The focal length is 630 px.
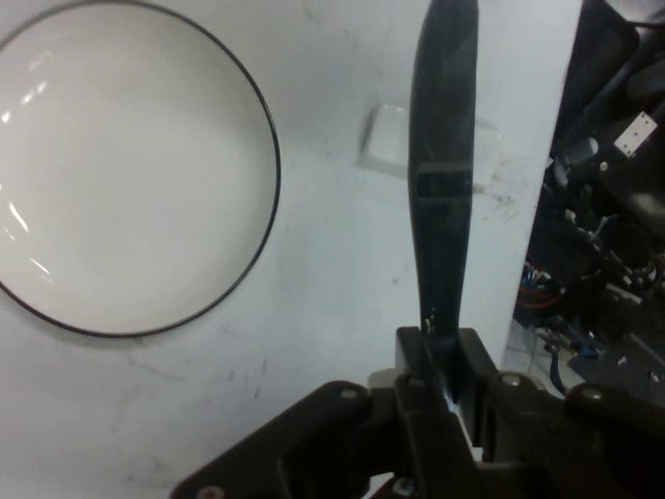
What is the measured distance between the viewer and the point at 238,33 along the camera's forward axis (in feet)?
1.239

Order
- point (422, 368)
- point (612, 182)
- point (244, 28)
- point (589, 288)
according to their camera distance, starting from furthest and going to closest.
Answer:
point (589, 288), point (612, 182), point (244, 28), point (422, 368)

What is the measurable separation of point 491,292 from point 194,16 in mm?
245

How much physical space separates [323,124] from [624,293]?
557mm

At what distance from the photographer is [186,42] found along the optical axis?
14.77 inches

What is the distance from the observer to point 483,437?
5.64 inches

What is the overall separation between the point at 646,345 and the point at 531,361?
8.77 inches

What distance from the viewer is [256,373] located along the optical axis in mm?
398

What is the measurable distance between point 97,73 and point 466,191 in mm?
285

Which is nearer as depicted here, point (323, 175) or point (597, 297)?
point (323, 175)

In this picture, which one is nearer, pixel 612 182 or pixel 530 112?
pixel 530 112

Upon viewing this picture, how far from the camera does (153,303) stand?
1.270 feet

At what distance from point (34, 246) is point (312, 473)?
0.313 m

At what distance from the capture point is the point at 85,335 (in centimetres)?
39.5

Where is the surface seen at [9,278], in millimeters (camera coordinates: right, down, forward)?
(-189, 17, 370)

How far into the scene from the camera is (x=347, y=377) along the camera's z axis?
0.397 metres

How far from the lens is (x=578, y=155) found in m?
0.723

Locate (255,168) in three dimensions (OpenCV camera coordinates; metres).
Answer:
(-0.048, -0.049, 0.382)

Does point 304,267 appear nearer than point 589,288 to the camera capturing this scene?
Yes

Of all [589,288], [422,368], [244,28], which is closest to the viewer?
[422,368]

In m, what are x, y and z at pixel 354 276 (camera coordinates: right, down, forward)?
(0.013, 0.017, 0.391)

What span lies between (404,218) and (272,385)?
134mm

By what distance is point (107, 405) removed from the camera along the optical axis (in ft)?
1.313
